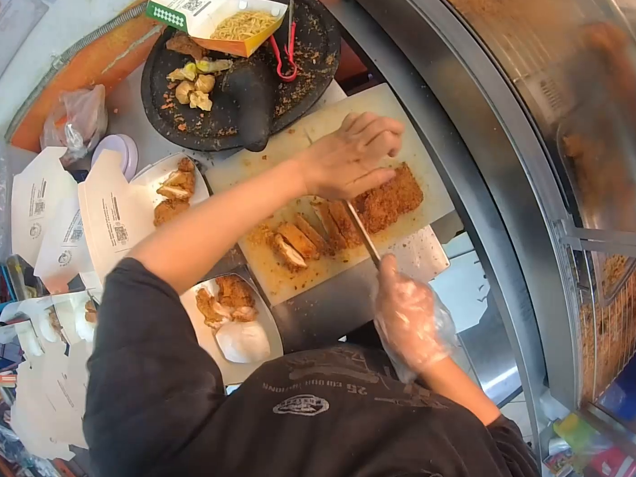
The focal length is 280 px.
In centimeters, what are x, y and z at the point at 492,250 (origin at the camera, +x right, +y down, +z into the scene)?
(32.7, 2.4, 44.9)

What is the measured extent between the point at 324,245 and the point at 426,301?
17.7 cm

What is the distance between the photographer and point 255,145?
350 millimetres

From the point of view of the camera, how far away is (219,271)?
17.77 inches

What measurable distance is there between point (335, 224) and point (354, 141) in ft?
0.514

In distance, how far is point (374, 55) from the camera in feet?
1.406

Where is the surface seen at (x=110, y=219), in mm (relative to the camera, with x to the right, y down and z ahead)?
(-306, -25, 326)

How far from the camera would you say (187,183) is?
1.380ft

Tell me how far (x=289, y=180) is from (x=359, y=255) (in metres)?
0.188

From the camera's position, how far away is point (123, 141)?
41.3 cm

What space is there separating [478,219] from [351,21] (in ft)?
1.483

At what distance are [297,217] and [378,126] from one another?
0.203 meters

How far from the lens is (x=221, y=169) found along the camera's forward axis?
1.425 feet

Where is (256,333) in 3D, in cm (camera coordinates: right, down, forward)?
(-9.9, 15.3, 42.2)

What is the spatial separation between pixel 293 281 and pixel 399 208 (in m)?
0.200

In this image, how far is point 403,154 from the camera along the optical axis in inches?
16.64

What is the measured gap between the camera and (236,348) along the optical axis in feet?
1.378

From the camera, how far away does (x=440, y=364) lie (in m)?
0.284
